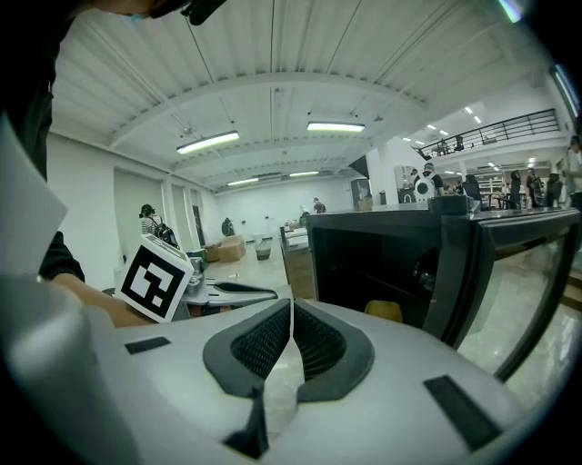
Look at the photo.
- At what distance from the camera does the surface at (x=391, y=220) appear? A rough figure will do. Write numbers in words.
- Sixteen centimetres.
- Depth reading at the surface at (x=361, y=126)? A rough figure will do. Write numbers in words.
- Two hundred seventeen centimetres.
- Estimate how far from the lens the surface at (x=243, y=202) is. A rough figure will do. Write numbers in words.
- Four hundred seventy-three centimetres.
